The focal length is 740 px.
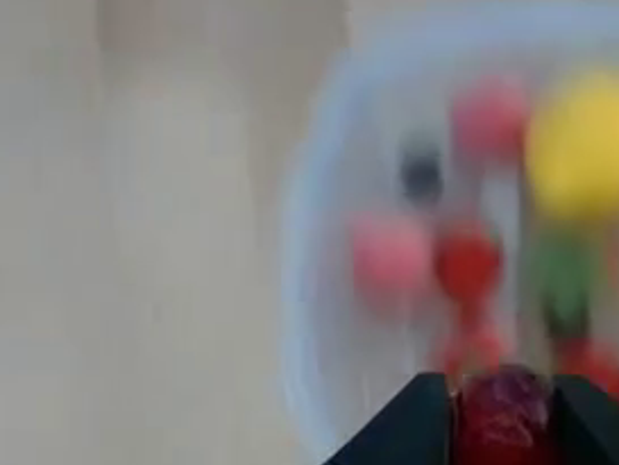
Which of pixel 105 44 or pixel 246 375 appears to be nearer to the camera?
pixel 246 375

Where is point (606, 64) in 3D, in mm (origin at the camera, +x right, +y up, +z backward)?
(116, 66, -277)

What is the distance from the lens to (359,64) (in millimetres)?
288

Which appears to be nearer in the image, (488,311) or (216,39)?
(488,311)

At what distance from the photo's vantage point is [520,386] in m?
0.092

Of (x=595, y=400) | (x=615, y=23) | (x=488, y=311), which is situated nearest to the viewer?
(x=595, y=400)

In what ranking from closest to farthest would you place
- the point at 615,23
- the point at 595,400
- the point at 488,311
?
1. the point at 595,400
2. the point at 488,311
3. the point at 615,23

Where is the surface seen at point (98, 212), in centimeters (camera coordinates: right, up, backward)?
(-7.4, 0.7, -28.1)

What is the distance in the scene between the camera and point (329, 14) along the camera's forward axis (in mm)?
303

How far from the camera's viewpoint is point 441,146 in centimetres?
26.7

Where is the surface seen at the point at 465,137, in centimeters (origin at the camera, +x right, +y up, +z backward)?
(5.4, 3.3, -24.9)

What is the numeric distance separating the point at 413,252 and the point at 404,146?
0.168ft

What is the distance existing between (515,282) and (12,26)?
219 mm

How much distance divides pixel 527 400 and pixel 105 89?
24.8cm

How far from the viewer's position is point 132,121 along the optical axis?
0.297m

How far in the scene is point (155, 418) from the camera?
0.802 feet

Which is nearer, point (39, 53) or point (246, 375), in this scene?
point (246, 375)

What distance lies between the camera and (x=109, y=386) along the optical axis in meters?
0.251

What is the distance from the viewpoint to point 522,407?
8.9 cm

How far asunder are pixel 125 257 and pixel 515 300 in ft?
0.450

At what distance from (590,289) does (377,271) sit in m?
0.073

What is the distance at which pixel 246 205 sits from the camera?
27.5cm
